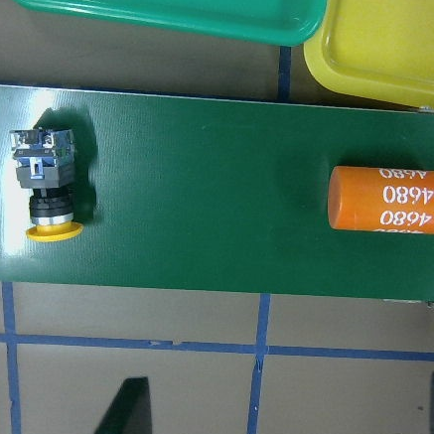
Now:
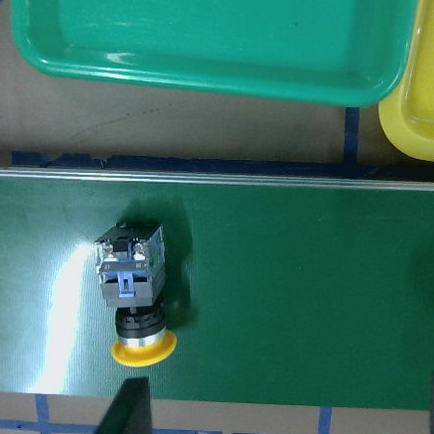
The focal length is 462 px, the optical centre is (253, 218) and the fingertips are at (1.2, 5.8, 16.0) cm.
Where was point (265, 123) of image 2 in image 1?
[212, 62]
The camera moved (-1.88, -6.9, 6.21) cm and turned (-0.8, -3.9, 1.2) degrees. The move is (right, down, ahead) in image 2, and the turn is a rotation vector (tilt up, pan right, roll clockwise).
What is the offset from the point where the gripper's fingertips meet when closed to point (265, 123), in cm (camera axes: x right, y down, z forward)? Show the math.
Same point in image 1: (212, 62)
Lens distortion: small
With the camera's turn undone = (212, 62) rotated by (0.8, 3.9, -1.2) degrees = (240, 56)
Parallax in y = 56 - 123 = -67 px
Pixels from centre = 56 - 218 = -162 px
Depth = (focal length × move down - pixels from centre × move ahead) / parallax = (462 × (-6.9) - (-162) × 6.21) / (-67) = (-3187.8 - (-1006.02)) / (-67) = -2181.78 / (-67) = 32.6 cm
Right of the camera = (x - centre x) × depth / focal length = (265 - 253) × 32.6 / 462 = 0.8 cm
Down from the camera = (y - centre y) × depth / focal length = (123 - 218) × 32.6 / 462 = -6.7 cm
From the fingertips = (right, down, depth) - fingertips = (0.8, -6.7, 32.6) - (1.2, 5.8, 16.0) = (-0.4, -12.5, 16.6) cm
Is that point where the fingertips would close? no
